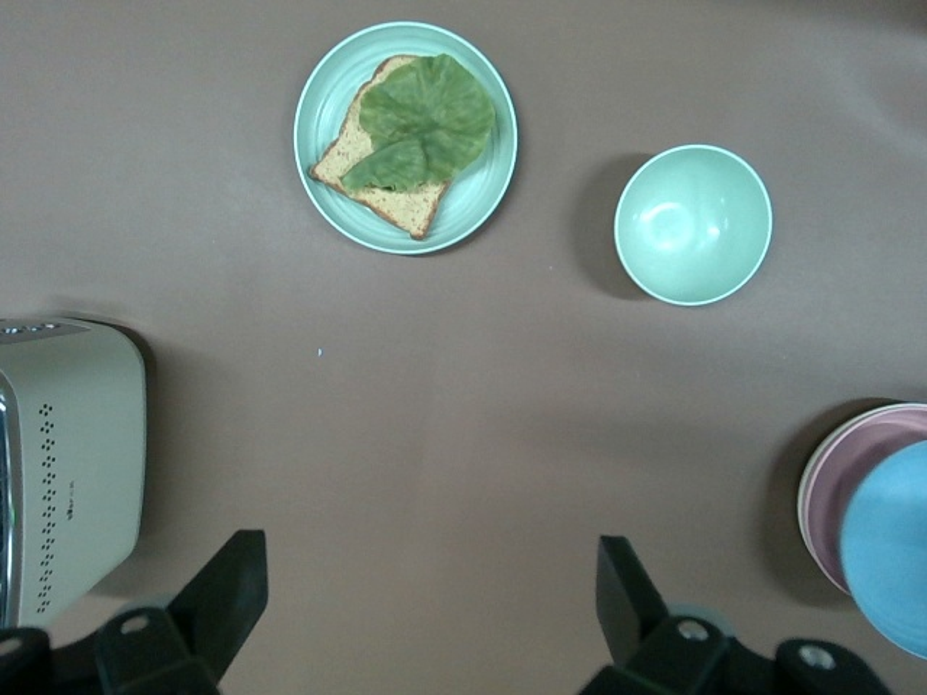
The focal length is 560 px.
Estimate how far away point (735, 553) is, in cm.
57.2
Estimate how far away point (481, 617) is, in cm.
58.4
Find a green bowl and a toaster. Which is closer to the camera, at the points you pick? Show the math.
Green bowl: pixel (691, 223), depth ≈ 51.7 cm
Toaster: pixel (71, 448), depth ≈ 44.0 cm
Compare the depths: 44.0 < 51.7
Closer to the camera: toaster
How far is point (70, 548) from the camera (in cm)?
45.4
